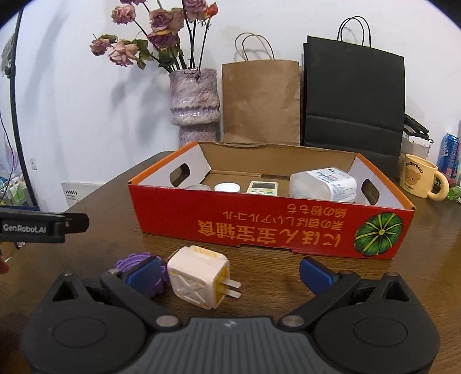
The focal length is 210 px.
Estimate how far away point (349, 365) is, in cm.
3.4
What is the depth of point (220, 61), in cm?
50.7
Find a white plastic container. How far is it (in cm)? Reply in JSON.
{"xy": [325, 184], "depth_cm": 24.9}
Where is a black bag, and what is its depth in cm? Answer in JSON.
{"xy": [353, 97], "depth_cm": 37.8}
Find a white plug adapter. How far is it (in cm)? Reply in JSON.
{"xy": [199, 276], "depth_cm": 15.1}
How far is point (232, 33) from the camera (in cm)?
45.5
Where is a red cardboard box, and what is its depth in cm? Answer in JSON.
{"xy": [259, 227], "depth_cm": 21.7}
